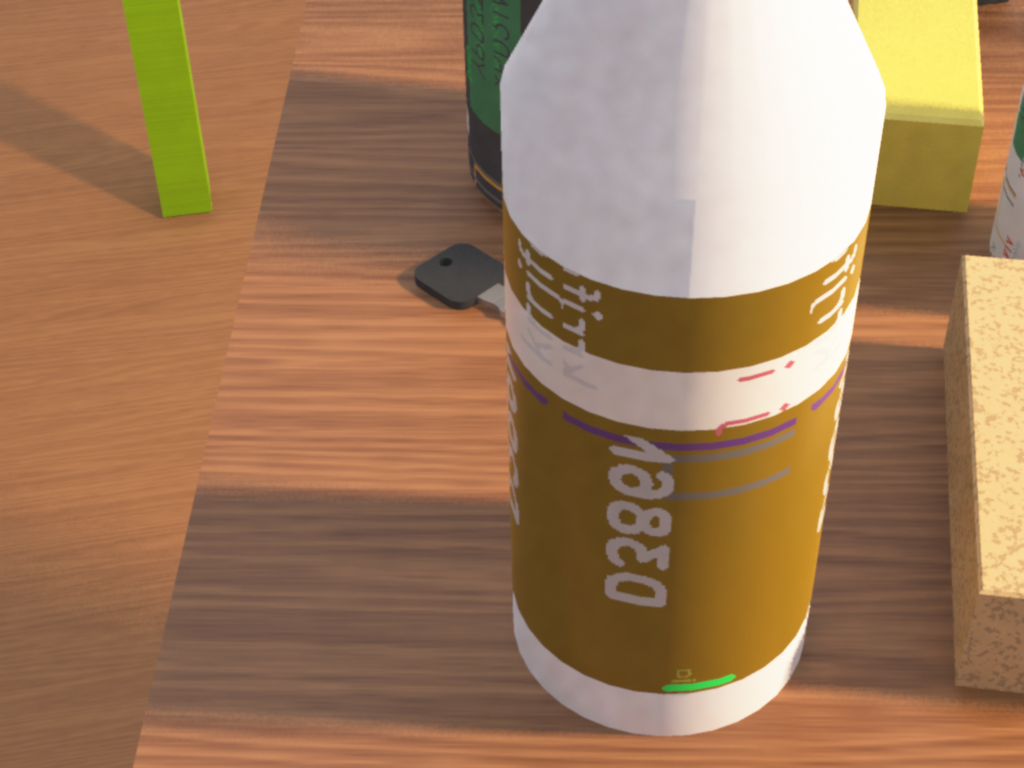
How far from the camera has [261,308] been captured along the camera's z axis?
49.0cm

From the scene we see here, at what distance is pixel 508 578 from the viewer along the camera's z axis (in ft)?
1.356

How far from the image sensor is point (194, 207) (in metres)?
1.760

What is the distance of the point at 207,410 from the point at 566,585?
122.8 centimetres

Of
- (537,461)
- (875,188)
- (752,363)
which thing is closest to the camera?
(752,363)

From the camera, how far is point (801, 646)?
1.282 ft

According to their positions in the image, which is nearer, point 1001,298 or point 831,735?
point 831,735

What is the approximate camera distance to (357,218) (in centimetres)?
52.0

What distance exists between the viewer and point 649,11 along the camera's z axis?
0.902 ft

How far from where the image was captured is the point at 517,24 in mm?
466

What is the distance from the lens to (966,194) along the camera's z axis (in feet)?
1.677

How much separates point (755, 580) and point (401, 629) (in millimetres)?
93

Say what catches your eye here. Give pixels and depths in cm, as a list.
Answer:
- key (463, 278): 49.3 cm

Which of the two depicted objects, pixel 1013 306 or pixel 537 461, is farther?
pixel 1013 306

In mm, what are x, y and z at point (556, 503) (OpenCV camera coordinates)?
(9, 24, 344)

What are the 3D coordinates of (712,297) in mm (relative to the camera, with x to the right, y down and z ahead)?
(34, -15, 295)

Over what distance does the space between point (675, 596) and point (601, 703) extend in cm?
4.2

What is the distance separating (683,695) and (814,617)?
1.94 inches
